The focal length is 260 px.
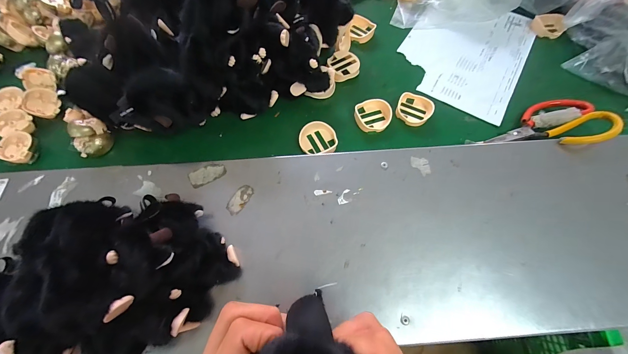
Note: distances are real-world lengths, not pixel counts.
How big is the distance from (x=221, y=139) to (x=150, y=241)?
208 mm

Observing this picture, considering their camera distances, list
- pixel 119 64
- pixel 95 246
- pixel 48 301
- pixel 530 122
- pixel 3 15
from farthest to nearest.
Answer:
pixel 3 15 > pixel 530 122 > pixel 119 64 > pixel 95 246 > pixel 48 301

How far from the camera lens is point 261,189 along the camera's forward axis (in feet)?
1.17

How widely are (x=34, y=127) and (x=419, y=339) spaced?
0.63 meters

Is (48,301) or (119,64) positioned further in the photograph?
(119,64)

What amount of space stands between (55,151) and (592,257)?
0.75 metres

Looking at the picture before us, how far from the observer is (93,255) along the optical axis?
248mm

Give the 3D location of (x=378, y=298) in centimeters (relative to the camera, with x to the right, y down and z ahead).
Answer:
(7.4, 13.9, 30.4)

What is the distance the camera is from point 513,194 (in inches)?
13.57

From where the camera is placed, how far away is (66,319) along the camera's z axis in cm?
21.3

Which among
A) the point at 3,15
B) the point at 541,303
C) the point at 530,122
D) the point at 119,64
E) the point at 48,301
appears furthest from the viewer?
the point at 3,15

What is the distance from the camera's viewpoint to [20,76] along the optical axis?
43.0cm

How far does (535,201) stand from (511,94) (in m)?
0.21

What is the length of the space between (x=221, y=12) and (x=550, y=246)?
0.49 meters

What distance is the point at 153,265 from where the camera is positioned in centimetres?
25.4

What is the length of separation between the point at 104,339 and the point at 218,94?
308 mm

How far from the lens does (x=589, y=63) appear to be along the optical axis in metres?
0.46

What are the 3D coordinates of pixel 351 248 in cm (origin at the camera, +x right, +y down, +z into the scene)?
(4.6, 8.7, 32.5)

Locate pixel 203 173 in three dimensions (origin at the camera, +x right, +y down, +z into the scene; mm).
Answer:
(-154, -4, 366)

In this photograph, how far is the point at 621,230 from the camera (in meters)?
0.33

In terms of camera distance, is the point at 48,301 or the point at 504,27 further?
the point at 504,27

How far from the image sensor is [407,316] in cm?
29.5

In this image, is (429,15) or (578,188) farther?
(429,15)
